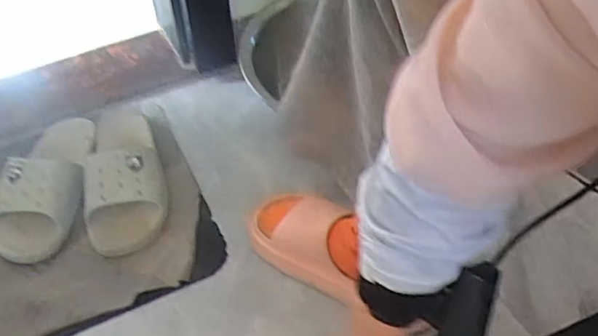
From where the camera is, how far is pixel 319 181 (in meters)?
0.82

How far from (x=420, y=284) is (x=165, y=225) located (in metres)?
0.46

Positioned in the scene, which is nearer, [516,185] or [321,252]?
[516,185]

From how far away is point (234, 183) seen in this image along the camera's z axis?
84.3cm

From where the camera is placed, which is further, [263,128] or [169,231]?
[263,128]

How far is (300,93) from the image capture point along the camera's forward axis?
0.57 m

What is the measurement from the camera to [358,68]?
0.51 m

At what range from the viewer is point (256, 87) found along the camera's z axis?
814 millimetres

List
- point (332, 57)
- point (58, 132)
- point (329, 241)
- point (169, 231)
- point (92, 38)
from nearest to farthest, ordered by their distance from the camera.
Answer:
point (332, 57) < point (329, 241) < point (169, 231) < point (58, 132) < point (92, 38)

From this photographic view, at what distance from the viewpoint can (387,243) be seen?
1.292ft

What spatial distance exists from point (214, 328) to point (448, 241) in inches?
15.42

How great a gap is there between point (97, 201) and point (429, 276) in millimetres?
506

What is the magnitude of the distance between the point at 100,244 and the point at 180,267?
0.11m

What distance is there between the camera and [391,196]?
375 mm

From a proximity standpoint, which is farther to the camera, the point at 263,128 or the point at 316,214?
the point at 263,128

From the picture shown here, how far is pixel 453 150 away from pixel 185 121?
0.67 meters

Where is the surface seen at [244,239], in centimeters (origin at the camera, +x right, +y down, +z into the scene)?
(-7.4, 9.7, 76.9)

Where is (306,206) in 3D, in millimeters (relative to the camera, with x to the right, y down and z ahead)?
(10, 48, 717)

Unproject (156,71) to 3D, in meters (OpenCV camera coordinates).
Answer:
(-0.248, -0.167, 0.987)

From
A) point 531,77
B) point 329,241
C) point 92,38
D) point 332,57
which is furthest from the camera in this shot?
point 92,38

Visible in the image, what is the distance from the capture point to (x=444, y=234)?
37.3cm

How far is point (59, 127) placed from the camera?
2.848 ft

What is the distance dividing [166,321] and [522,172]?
49.9 centimetres
